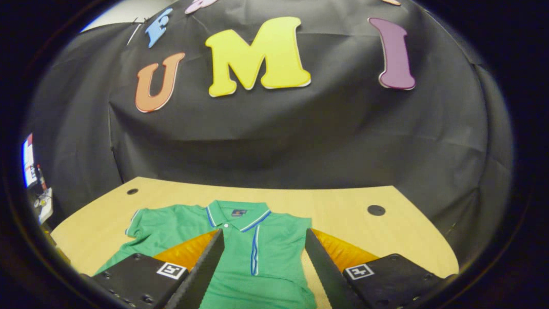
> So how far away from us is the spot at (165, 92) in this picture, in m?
Close to 0.52 metres.
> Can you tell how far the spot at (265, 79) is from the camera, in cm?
Roughly 46 centimetres.
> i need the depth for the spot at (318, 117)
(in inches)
18 inches or so.
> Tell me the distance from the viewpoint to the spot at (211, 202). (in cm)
It's 44 centimetres away.
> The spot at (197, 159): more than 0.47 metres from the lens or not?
yep
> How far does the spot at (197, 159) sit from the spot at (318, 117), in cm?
47 centimetres
